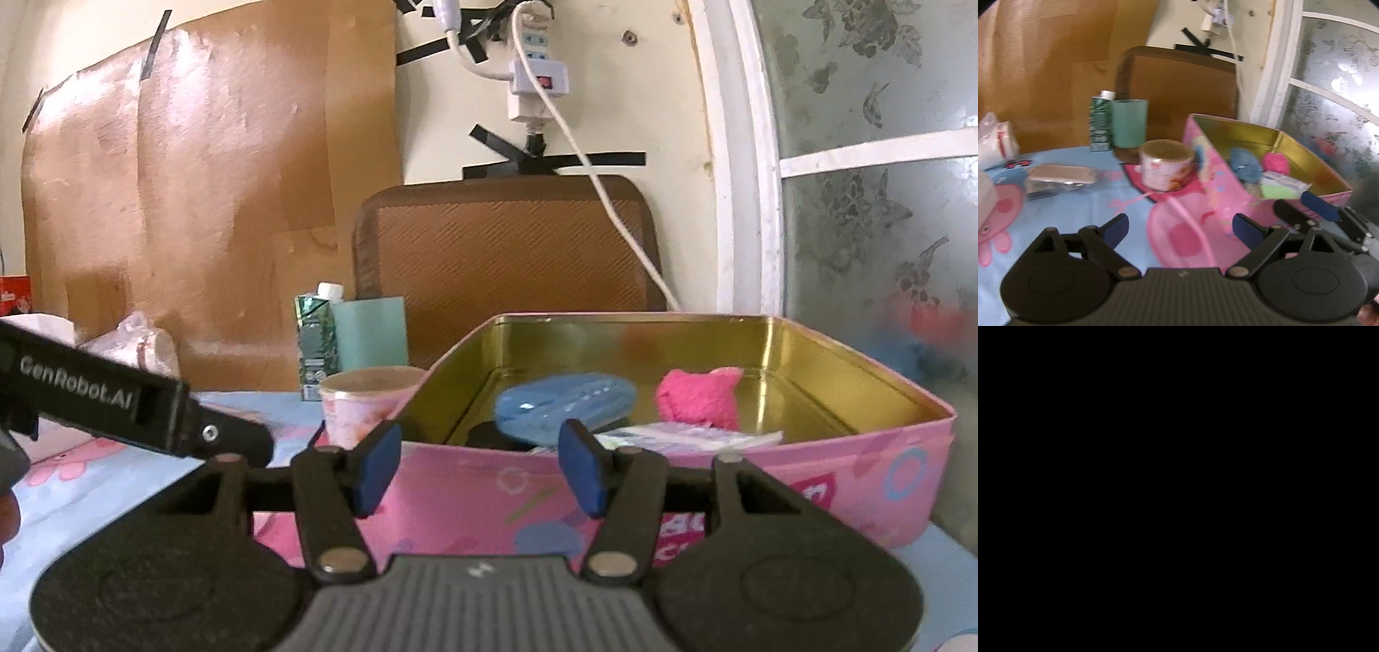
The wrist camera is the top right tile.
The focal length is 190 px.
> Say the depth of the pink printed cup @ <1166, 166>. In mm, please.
Approximately 271 mm.
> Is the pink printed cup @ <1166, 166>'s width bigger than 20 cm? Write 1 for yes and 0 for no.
0
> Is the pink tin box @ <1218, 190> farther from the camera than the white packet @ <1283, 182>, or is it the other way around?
The white packet is further away.
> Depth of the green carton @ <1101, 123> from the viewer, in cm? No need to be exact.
Depth: 36 cm.
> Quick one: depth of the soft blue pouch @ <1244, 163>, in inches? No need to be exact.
Roughly 12 in from the viewpoint.
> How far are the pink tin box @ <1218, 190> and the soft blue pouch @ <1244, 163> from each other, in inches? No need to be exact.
The distance is about 4 in.
